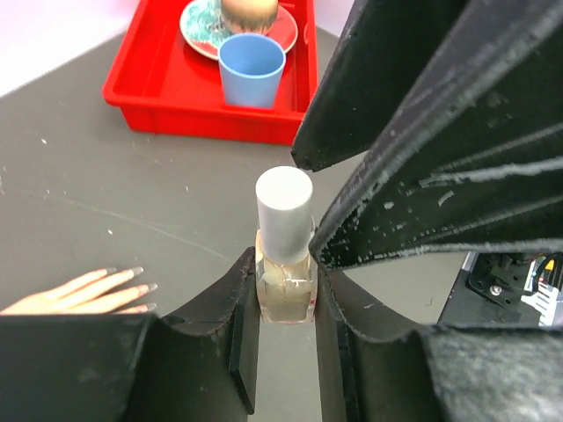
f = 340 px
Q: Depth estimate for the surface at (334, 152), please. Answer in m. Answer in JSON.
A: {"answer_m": 0.121}
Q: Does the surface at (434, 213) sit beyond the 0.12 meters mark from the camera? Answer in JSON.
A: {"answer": false}
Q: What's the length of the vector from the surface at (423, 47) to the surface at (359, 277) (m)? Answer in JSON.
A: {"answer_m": 0.380}
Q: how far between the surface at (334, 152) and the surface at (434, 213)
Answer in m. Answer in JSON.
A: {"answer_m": 0.053}
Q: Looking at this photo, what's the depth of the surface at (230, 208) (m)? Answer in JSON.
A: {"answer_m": 0.476}
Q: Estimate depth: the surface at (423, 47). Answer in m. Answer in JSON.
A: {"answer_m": 0.099}
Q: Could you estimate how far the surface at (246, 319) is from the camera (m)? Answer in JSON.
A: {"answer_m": 0.090}
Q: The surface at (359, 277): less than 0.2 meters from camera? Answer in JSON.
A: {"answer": false}
